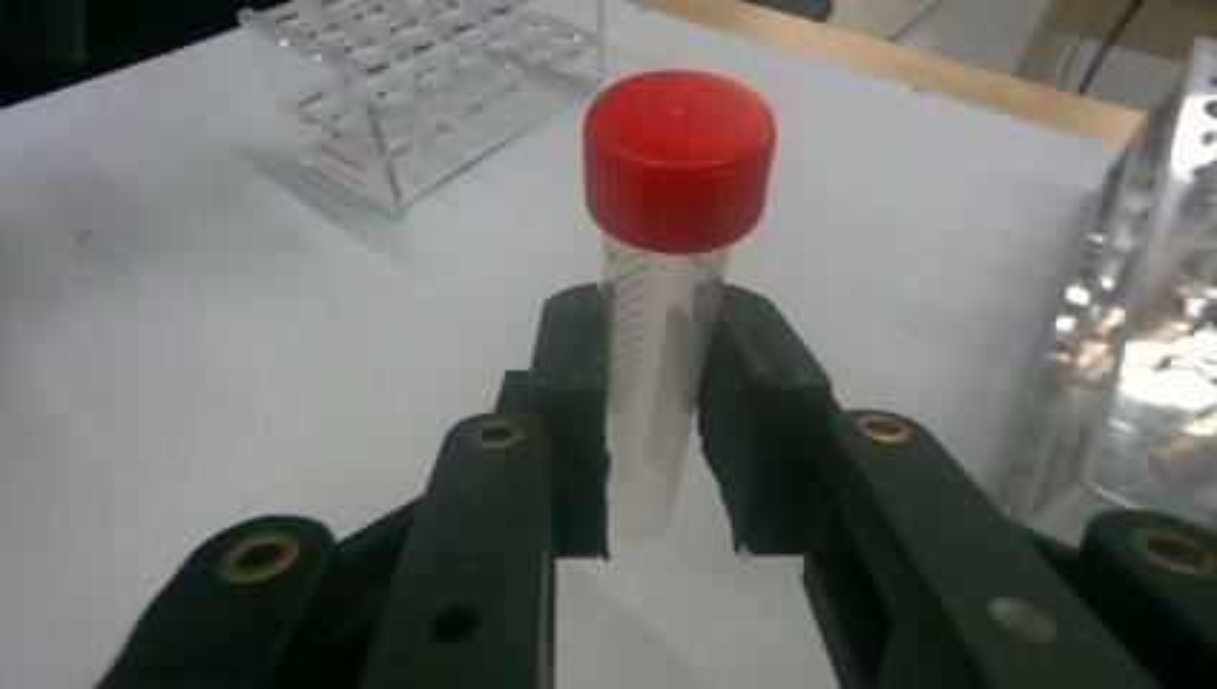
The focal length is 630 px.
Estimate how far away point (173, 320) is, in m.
0.25
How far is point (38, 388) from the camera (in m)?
0.23
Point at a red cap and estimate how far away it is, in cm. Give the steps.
Pixel: (678, 124)
Opposite edges: (586, 162), (770, 162)
Size in pixels = 770 − 586 = 184 px
Actual size ≈ 1.7 cm
Depth = focal length × actual size ÷ size in pixels = 630 × 1.7 ÷ 184 = 5.8 cm
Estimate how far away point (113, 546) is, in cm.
18.7
